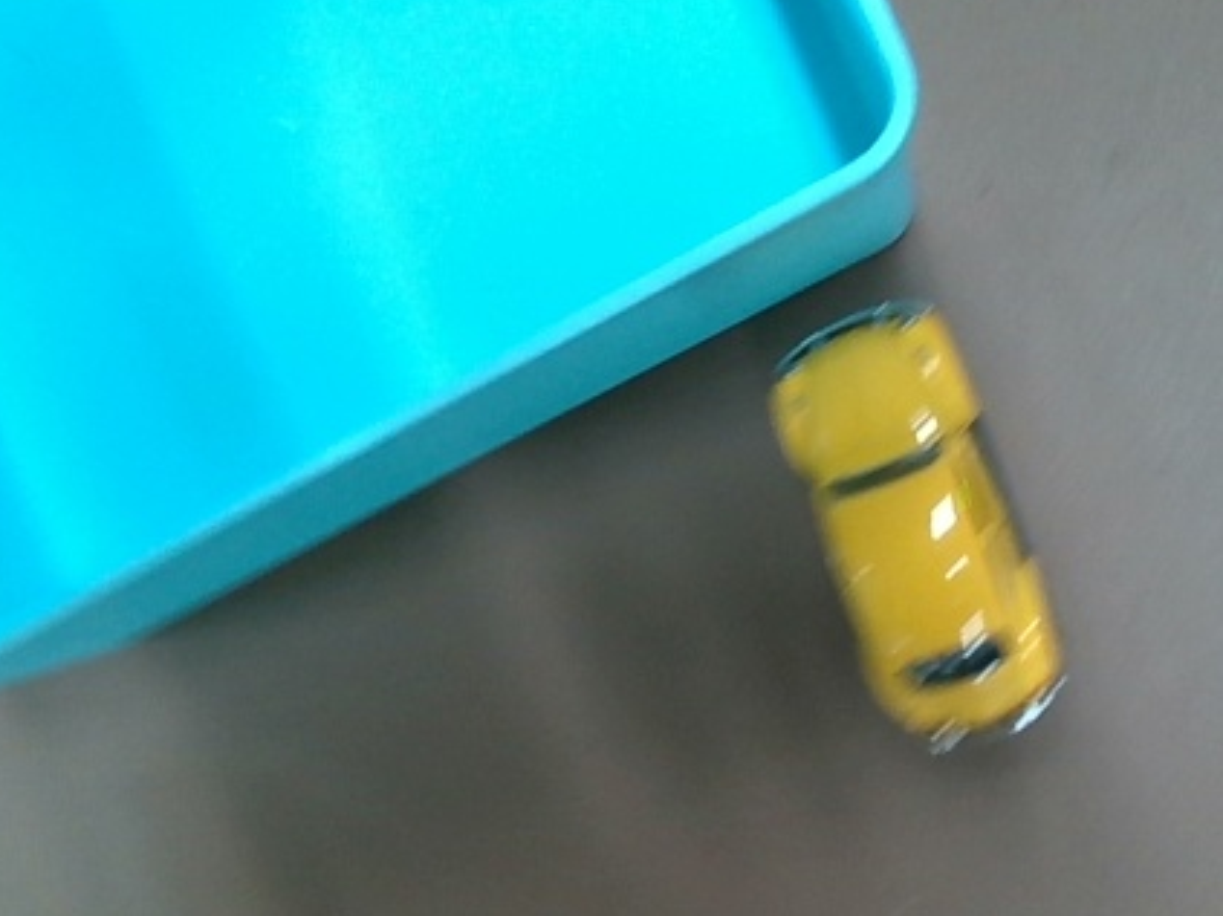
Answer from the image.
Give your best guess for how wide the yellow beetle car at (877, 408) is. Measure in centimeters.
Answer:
4.4 centimeters.
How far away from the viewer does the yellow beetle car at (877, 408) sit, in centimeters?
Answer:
25.1 centimeters.
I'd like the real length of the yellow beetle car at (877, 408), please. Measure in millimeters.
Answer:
103 millimeters.
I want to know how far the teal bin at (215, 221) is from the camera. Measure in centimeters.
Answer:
32.4 centimeters.
